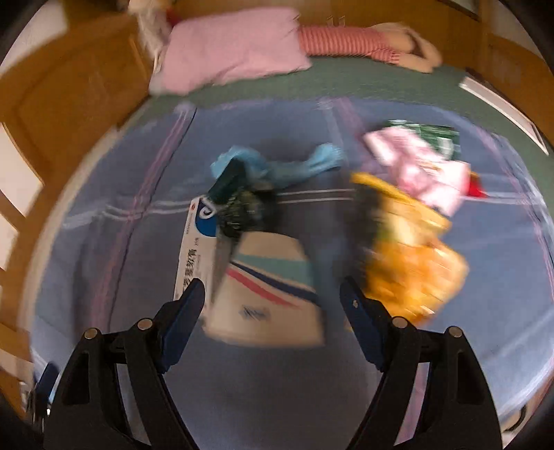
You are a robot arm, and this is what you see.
Depth comparison of the spot at pixel (301, 226) and the spot at pixel (150, 325): the farther is the spot at pixel (301, 226).
Out of the spot at pixel (305, 392) and the spot at pixel (358, 236), closest to the camera is the spot at pixel (305, 392).
The spot at pixel (332, 113) lies at roughly 0.34 m from the camera.
The range from the camera to the spot at pixel (426, 84) is 0.43 m.
The spot at pixel (305, 392) lies at a distance from the spot at pixel (358, 236) of about 0.15 m.
A string stretched from the spot at pixel (385, 77) to the spot at pixel (150, 325) would measure 0.72 m.
